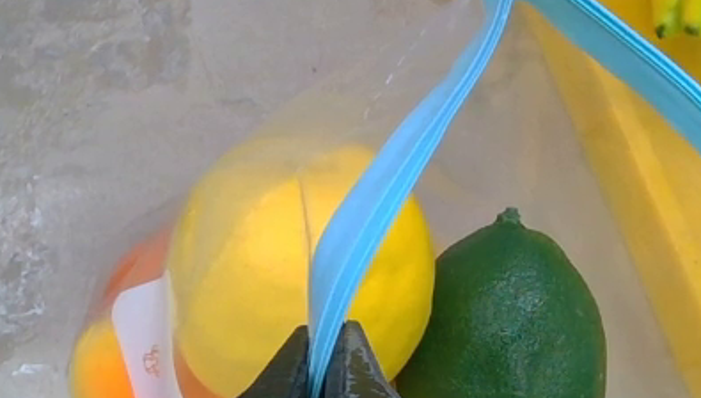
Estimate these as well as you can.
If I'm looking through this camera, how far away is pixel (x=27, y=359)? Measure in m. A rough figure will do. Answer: About 0.34 meters.
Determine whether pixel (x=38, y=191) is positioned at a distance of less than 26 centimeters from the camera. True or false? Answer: False.
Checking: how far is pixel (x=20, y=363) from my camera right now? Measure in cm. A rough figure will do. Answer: About 34 centimeters.
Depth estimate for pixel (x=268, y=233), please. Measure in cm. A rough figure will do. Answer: About 21 centimeters.
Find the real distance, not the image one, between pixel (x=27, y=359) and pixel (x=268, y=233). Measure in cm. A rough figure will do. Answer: About 19 centimeters.
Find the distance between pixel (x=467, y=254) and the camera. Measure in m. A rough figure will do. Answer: About 0.23 meters.
